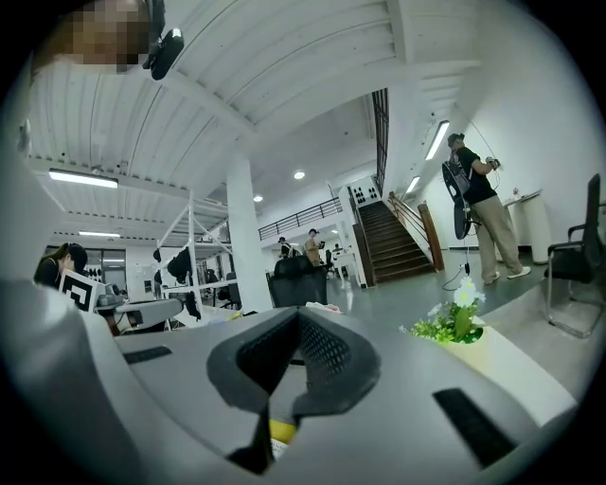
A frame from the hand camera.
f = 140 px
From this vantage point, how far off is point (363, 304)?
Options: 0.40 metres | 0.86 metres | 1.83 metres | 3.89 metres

1.83 metres

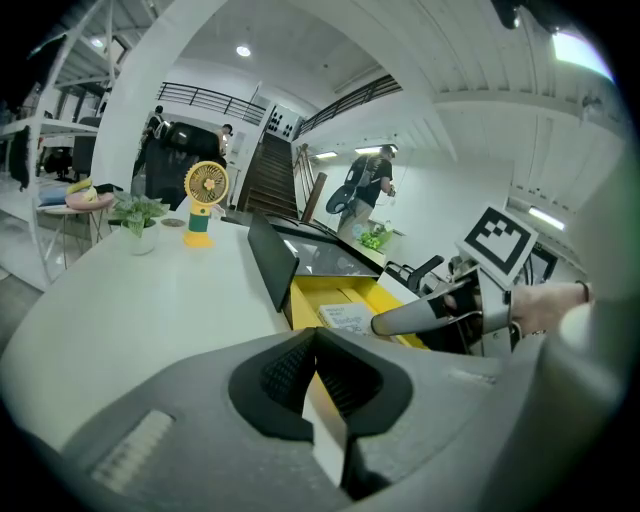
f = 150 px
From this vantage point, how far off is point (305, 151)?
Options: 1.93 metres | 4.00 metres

4.00 metres

